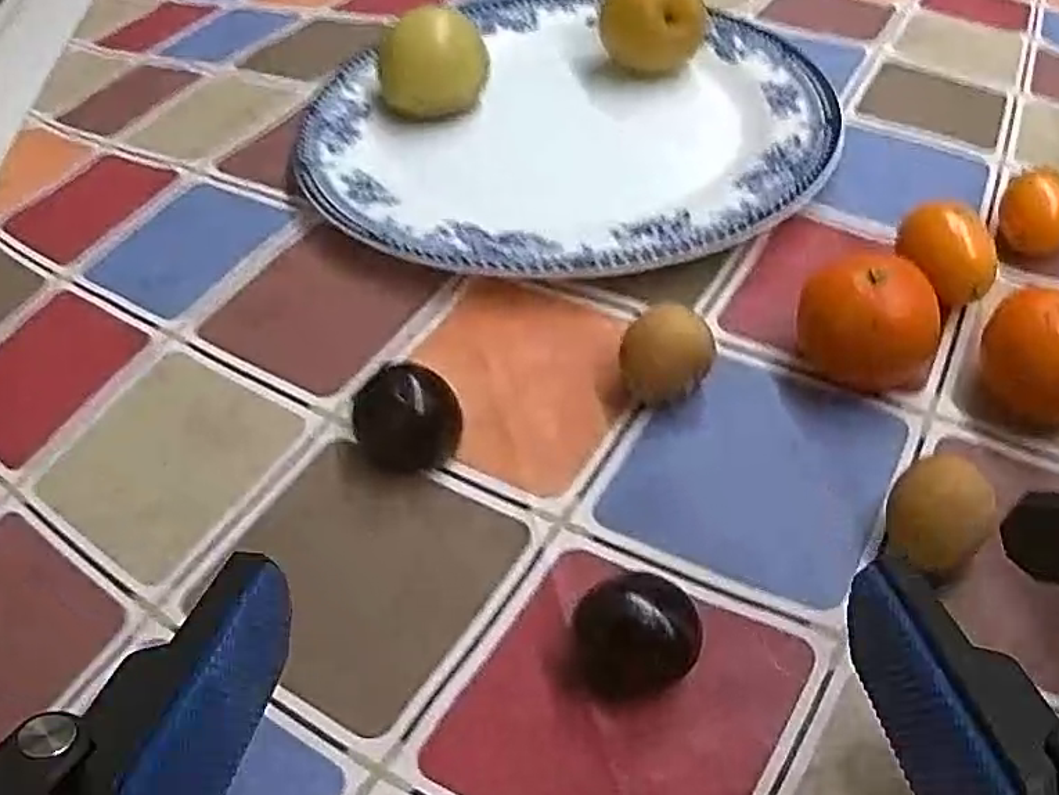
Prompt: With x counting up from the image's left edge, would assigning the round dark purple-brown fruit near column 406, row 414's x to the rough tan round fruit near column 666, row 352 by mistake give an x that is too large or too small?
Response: too small

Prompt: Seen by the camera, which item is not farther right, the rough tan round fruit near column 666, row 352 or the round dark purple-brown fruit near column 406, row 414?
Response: the round dark purple-brown fruit

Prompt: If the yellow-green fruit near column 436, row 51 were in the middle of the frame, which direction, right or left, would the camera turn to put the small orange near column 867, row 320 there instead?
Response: right

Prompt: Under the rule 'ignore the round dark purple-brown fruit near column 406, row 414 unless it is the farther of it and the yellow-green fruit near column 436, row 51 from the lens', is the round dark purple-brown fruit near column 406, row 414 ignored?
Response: yes

